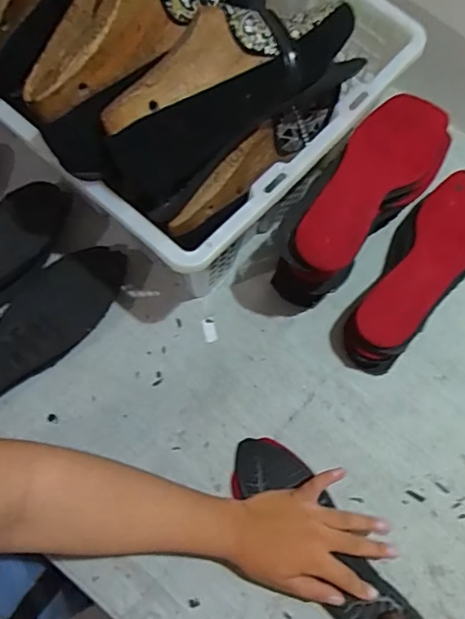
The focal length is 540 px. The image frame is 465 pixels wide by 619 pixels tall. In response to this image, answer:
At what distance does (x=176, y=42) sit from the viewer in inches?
17.10

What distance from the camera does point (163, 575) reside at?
1.651 ft

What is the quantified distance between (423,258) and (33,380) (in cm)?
42.7

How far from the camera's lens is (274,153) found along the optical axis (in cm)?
50.0

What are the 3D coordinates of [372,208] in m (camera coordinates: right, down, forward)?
(0.135, -0.096, 0.516)

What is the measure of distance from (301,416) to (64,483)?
0.901 feet

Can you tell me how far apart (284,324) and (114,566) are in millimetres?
299

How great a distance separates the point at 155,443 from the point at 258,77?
1.170 ft

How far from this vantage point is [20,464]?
1.130ft

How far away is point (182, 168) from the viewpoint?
449 mm

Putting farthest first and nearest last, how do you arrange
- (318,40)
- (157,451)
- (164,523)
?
(157,451), (318,40), (164,523)

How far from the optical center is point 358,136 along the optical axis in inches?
22.06

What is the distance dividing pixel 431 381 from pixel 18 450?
424mm

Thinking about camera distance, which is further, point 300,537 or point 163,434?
point 163,434

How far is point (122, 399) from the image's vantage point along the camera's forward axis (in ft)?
1.857

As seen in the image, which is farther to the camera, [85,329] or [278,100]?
[85,329]

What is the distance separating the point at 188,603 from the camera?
0.496 meters

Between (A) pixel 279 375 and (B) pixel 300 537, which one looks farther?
(A) pixel 279 375

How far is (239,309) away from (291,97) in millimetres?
236

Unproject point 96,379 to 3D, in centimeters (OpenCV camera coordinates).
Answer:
(-14.5, 7.5, 57.3)

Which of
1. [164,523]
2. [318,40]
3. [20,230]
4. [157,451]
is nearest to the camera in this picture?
[164,523]

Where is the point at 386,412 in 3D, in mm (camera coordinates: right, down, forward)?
(166, 112, 566)

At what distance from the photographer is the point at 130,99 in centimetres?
41.4
